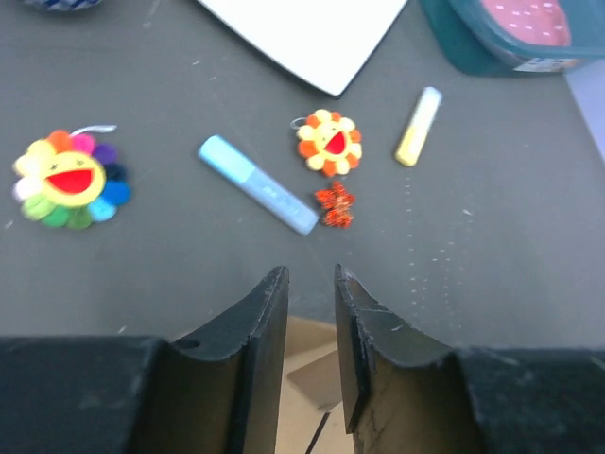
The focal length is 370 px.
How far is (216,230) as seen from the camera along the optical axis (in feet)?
1.01

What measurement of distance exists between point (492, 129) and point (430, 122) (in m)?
0.12

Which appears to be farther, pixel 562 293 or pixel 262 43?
pixel 562 293

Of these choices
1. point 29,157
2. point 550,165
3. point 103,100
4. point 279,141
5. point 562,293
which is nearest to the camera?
point 29,157

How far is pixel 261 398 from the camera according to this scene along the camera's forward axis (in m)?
0.08

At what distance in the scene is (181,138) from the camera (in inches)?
12.56

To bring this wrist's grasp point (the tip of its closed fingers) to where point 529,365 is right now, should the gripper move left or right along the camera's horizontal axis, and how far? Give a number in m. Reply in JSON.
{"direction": "right", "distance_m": 0.019}

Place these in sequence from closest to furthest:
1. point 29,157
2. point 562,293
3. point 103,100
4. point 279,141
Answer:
point 29,157 → point 103,100 → point 279,141 → point 562,293

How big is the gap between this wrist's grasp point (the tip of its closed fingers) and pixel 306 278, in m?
0.18

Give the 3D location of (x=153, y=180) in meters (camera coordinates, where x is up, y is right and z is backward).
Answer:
(0.039, -0.125, -0.300)

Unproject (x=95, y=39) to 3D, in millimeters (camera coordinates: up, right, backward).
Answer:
(162, -182, -313)

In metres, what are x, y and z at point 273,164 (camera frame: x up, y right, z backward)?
(0.059, -0.032, -0.346)

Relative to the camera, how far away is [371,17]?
1.414ft

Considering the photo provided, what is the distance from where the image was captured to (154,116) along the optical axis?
0.32m

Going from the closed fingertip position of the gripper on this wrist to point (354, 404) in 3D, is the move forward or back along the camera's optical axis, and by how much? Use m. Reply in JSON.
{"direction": "back", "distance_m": 0.068}

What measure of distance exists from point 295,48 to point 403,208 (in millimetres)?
199

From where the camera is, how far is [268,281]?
12.6 cm

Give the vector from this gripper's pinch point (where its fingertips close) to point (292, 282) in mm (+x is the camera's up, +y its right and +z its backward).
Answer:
(-28, -14, -173)

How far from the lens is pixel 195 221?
30.4cm

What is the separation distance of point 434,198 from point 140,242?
304 mm

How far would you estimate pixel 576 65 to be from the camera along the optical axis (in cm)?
55.5

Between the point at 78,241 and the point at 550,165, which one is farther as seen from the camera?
the point at 550,165

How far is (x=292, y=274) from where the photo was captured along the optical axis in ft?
1.06

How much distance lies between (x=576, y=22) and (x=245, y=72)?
22.98 inches

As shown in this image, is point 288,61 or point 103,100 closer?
point 103,100

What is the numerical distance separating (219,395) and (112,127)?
306mm

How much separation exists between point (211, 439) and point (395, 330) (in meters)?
0.04
